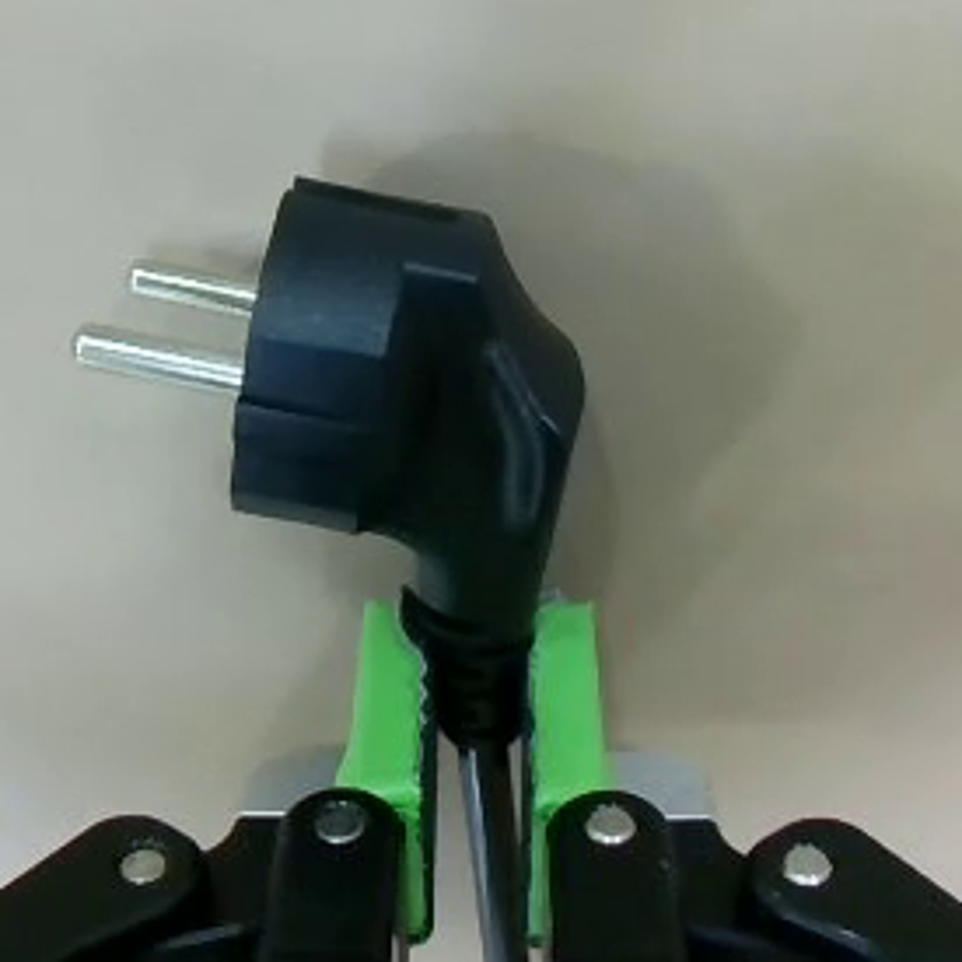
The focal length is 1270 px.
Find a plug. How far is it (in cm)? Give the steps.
Location: (407, 393)
Edge pixels: (304, 523), (531, 301)
Size in pixels = sqrt((531 - 304)^2 + (523 - 301)^2) = 318 px
Actual size: about 3.0 cm
Depth = focal length * actual size / size in pixels = 1270 * 3.0 / 318 = 12.0 cm
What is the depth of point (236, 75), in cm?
14.4
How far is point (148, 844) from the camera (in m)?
0.10
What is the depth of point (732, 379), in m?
0.15
